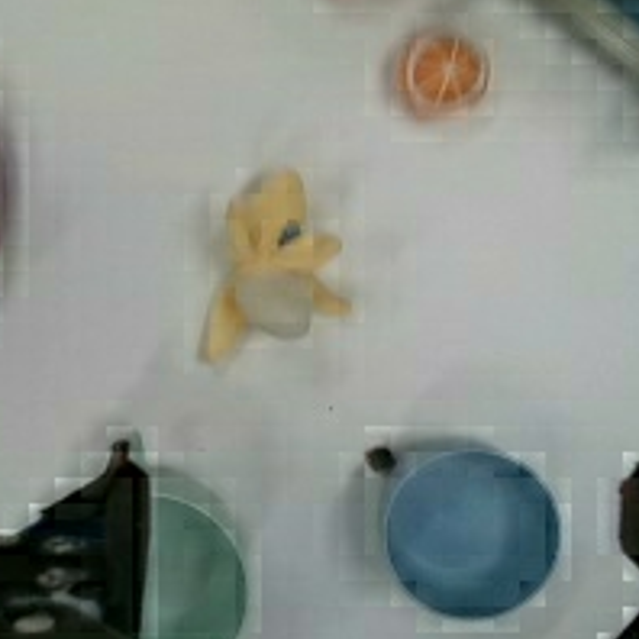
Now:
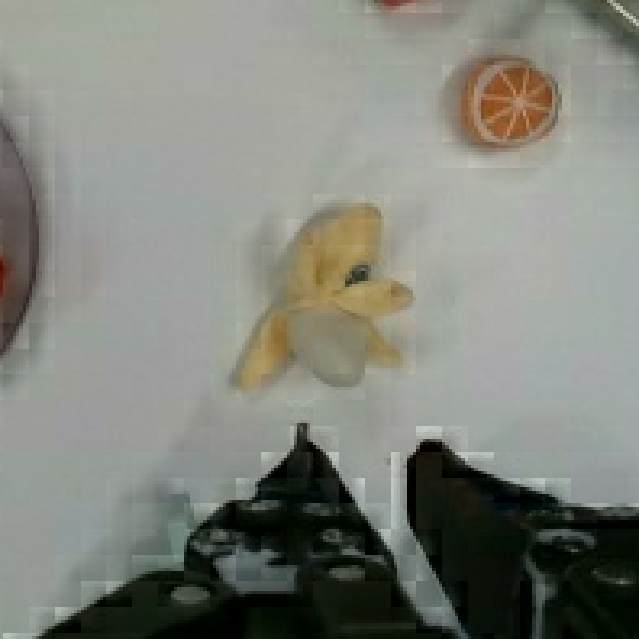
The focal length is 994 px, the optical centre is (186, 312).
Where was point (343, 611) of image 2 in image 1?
on the gripper
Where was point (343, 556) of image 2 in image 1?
on the gripper
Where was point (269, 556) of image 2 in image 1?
on the gripper
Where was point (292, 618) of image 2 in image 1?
on the gripper
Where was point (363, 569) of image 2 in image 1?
on the gripper
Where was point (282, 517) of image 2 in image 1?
on the gripper
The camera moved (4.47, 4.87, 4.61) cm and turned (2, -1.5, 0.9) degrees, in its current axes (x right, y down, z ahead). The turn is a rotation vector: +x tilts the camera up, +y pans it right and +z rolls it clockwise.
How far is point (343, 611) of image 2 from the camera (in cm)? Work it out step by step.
Same point in image 1: it moves with the camera, so can't triangulate
Depth by eye ≈ 10.1 cm
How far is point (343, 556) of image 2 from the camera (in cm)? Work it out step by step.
Same point in image 1: it moves with the camera, so can't triangulate
Depth by eye ≈ 12.0 cm
